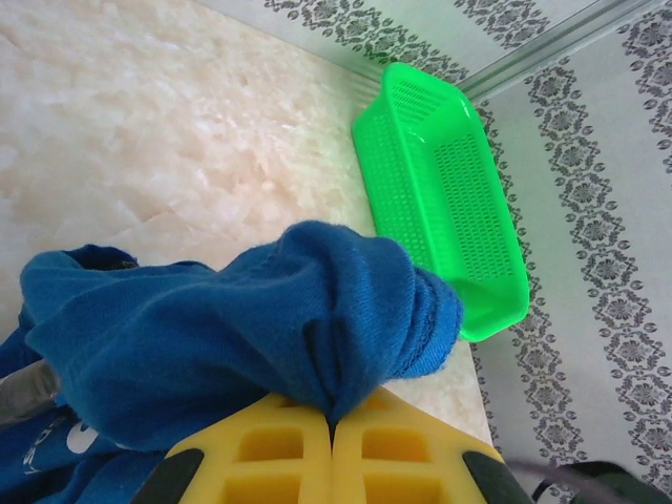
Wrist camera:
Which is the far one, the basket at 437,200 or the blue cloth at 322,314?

the basket

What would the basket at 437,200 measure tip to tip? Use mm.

372 millimetres

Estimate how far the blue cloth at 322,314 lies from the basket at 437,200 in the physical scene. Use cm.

67.3 centimetres

